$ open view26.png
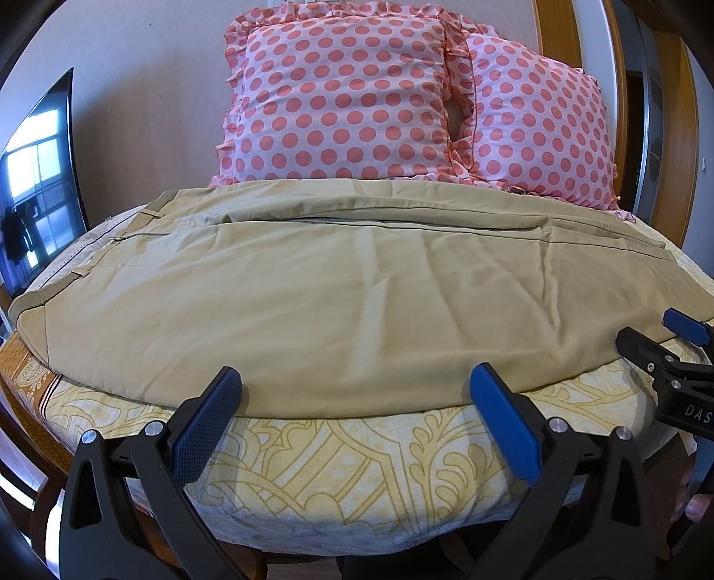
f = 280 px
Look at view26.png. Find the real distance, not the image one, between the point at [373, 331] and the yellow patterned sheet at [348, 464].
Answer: The distance is about 69 mm.
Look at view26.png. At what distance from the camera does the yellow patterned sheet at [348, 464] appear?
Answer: Roughly 86 mm from the viewpoint.
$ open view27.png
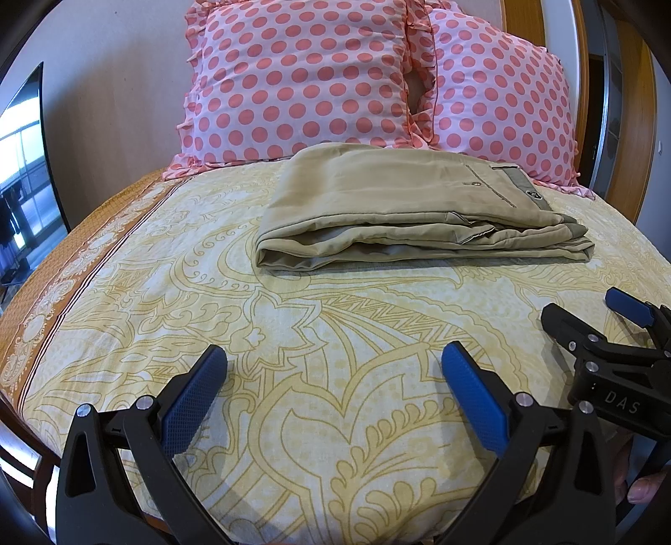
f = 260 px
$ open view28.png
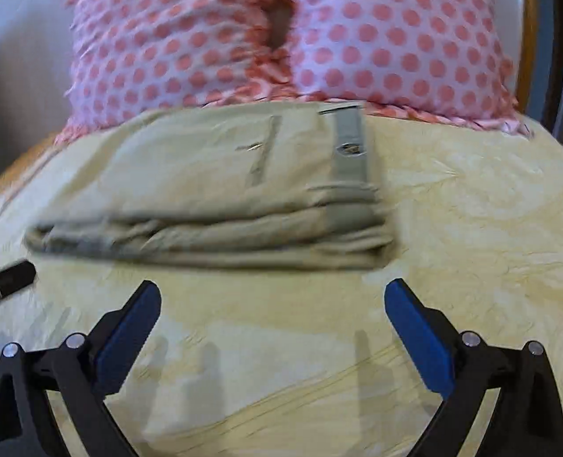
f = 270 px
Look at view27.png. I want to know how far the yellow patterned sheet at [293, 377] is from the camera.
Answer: Looks like 107 mm.
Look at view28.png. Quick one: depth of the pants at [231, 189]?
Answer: It's about 187 mm away.
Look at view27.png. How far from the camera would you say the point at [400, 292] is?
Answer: Maybe 146 mm.
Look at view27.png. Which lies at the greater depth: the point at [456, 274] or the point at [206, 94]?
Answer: It's the point at [206, 94].
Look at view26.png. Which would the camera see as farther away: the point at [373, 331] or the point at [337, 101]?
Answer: I'd go with the point at [337, 101].
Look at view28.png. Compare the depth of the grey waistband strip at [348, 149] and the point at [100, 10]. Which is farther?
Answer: The point at [100, 10] is deeper.
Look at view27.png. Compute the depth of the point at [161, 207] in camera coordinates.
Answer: Around 282 mm.
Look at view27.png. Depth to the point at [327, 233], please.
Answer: Estimated at 164 mm.
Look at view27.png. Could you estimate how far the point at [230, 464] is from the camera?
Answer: Roughly 74 mm.
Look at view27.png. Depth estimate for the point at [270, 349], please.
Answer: I'd say 118 mm.
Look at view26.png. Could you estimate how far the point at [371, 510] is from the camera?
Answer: Around 71 mm.
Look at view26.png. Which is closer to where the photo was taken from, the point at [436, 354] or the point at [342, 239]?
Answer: That would be the point at [436, 354].
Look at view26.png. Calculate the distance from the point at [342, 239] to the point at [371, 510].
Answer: About 204 mm.
